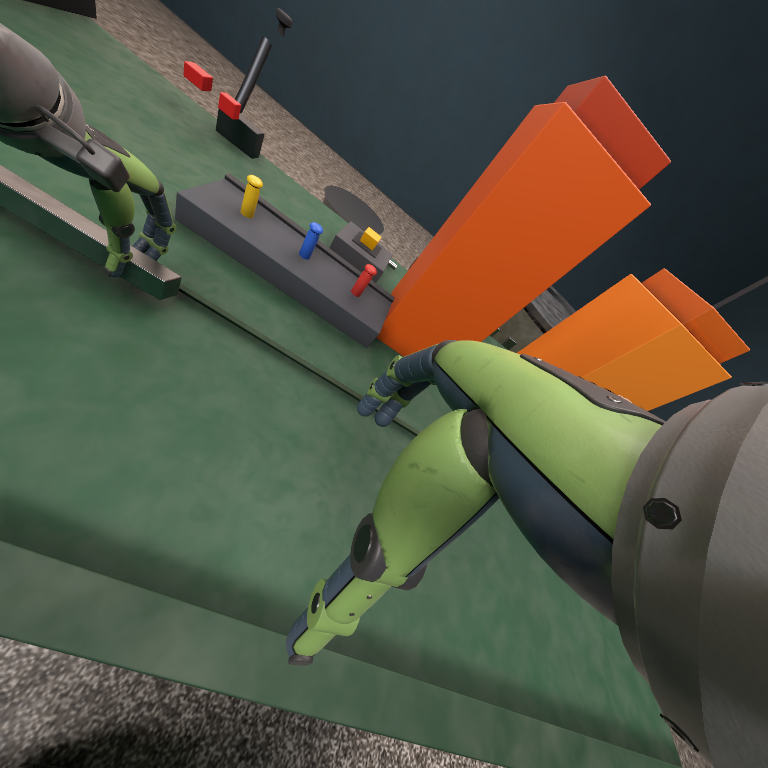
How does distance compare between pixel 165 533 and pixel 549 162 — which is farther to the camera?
pixel 549 162

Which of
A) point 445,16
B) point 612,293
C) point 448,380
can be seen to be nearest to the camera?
point 448,380

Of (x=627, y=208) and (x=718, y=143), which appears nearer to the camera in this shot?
(x=627, y=208)

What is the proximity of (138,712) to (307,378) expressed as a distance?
3.325 ft

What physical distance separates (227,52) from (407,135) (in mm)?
2330

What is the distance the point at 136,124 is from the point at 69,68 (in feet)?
0.464

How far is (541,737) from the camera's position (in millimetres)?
310

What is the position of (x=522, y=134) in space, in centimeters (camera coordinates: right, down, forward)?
(21.6, -38.9, 44.4)

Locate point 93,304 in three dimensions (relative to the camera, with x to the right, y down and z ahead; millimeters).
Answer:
(-354, -97, 348)

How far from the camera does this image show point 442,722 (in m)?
0.267

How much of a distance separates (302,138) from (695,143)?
4.389 metres

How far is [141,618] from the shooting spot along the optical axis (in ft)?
0.659

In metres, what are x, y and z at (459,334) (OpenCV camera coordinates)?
(0.153, -0.101, 0.579)

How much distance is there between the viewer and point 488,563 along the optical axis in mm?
472

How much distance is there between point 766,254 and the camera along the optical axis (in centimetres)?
360.3

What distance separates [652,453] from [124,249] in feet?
1.563

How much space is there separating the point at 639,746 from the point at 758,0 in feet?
17.160

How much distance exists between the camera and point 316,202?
814mm

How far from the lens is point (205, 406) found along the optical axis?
357 mm

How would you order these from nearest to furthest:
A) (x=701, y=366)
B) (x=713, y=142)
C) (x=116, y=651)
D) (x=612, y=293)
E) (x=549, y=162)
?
(x=116, y=651), (x=549, y=162), (x=701, y=366), (x=612, y=293), (x=713, y=142)

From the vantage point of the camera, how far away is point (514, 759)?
0.933 feet

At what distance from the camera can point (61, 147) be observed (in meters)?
0.198

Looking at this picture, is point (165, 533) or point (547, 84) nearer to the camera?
point (165, 533)
